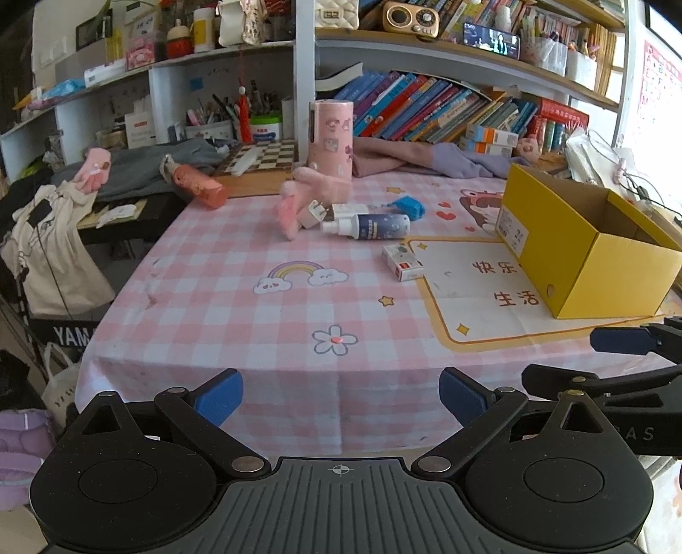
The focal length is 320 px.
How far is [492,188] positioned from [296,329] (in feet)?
1.881

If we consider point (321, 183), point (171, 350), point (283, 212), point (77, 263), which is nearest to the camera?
point (171, 350)

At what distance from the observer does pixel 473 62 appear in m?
0.632

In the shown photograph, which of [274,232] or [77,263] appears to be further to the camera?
[77,263]

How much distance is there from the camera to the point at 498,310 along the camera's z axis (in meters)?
0.316

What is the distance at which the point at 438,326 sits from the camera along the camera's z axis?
296 millimetres

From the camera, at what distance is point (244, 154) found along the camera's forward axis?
0.554 metres

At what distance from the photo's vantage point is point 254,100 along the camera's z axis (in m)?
0.767

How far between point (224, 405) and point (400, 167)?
66.5cm

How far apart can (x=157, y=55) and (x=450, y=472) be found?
37.47 inches

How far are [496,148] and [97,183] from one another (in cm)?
96.8

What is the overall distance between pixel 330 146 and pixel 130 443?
55.0cm

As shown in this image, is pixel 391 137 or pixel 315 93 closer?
pixel 315 93

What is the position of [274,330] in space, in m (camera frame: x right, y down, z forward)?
(-0.063, 0.034, 0.288)

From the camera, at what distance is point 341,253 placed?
15.34 inches

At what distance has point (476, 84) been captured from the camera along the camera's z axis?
0.745 meters

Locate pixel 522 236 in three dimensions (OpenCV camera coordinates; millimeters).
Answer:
(245, -78, 382)

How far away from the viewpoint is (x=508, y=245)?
419 mm

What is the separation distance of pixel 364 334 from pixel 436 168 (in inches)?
19.94

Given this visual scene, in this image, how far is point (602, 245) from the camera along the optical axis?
23.8 cm

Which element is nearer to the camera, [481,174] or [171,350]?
[171,350]

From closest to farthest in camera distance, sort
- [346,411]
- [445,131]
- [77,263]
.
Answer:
[346,411], [77,263], [445,131]

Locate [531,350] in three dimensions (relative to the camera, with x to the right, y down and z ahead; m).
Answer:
(0.186, 0.056, 0.272)
